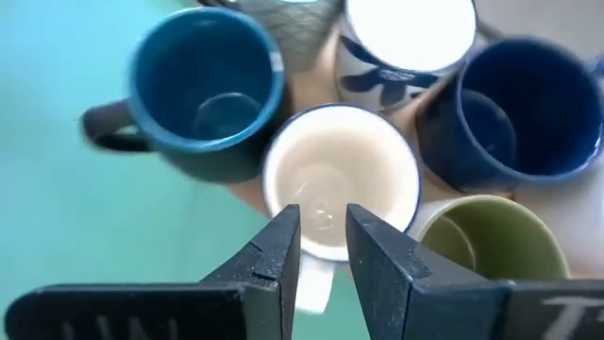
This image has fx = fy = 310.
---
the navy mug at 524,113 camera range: 27 centimetres
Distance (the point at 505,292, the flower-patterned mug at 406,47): 18 centimetres
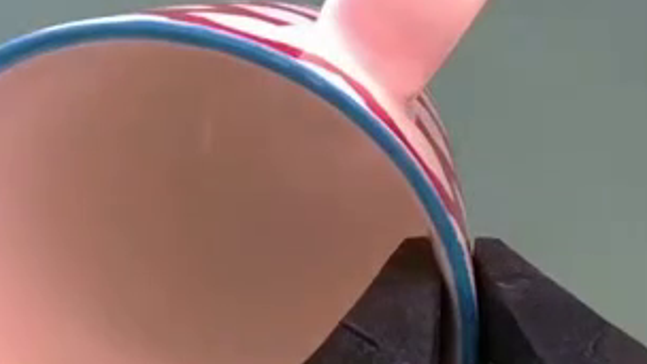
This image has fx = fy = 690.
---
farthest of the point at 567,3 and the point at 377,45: the point at 567,3
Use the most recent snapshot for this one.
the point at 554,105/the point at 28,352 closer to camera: the point at 28,352
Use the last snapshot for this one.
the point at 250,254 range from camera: 13 centimetres
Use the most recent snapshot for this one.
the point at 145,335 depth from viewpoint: 13 centimetres
